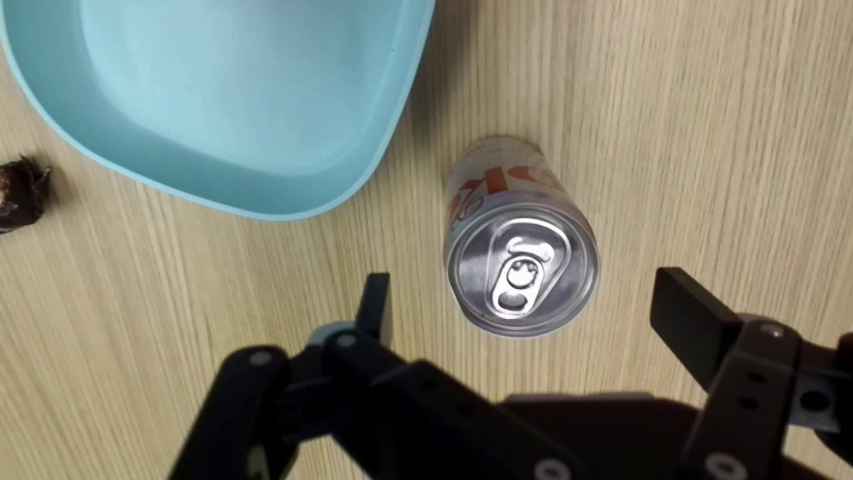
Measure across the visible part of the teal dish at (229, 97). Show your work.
True span ≈ 17.5 cm
Edge pixels: (37, 110), (401, 110)
Apparent span = 401 - 37 = 364 px
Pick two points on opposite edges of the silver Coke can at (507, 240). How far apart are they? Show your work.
True span ≈ 4.9 cm
Edge pixels: (447, 271), (575, 206)
Apparent span = √((575 - 447)² + (271 - 206)²) = 144 px
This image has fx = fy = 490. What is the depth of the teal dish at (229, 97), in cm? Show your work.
Distance = focal length × true span / apparent span = 490 × 17.5 / 364 = 23.6 cm
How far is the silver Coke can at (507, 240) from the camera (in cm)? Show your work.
Distance = focal length × true span / apparent span = 490 × 4.9 / 144 = 16.7 cm
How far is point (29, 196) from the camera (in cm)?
26.5
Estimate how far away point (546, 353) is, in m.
0.311
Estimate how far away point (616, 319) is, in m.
0.298
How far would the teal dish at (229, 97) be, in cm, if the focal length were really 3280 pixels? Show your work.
Distance = focal length × true span / apparent span = 3280 × 17.5 / 364 = 157.7 cm
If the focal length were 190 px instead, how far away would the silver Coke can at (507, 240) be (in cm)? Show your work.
Distance = focal length × true span / apparent span = 190 × 4.9 / 144 = 6.5 cm
